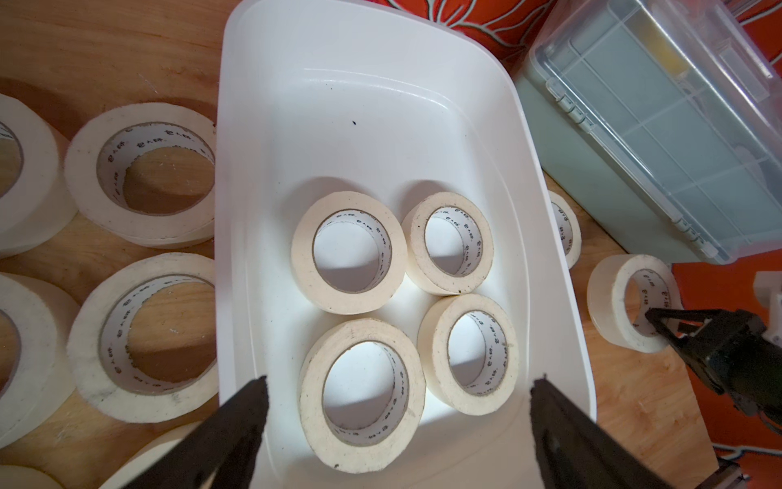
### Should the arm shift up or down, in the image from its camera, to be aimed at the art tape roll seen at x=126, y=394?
down

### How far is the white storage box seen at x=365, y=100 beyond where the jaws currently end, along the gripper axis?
33.4 cm

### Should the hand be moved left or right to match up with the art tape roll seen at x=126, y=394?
left

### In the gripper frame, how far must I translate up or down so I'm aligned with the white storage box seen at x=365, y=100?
up by 7.5 cm

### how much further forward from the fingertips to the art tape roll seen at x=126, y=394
6.0 cm

